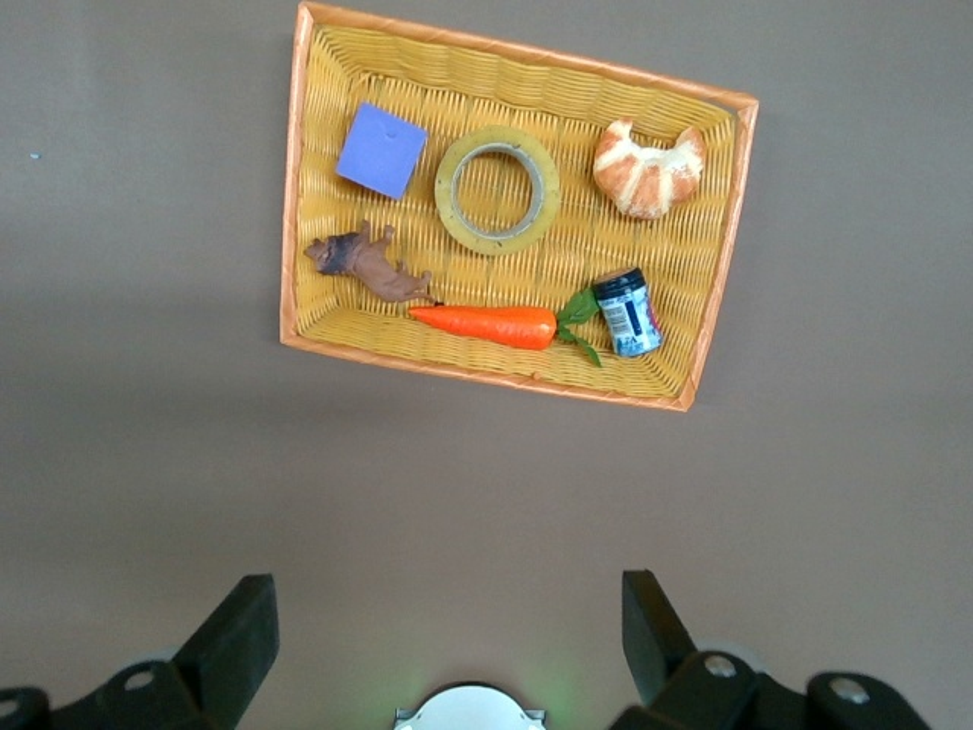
[request] Always grabbing the rightmost remaining item in view, which of the brown toy animal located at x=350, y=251 or the tape gets picked second?
[reply] the brown toy animal
[request] After mirroring the image horizontally, which of the two has the smaller x coordinate, the carrot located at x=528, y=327 or the brown toy animal?
[reply] the carrot
[request] In a NumPy image array indexed as img[row, col] with row 0 at the top, is the row index of the carrot larger than that of the purple cube located at x=383, y=145?
[reply] yes
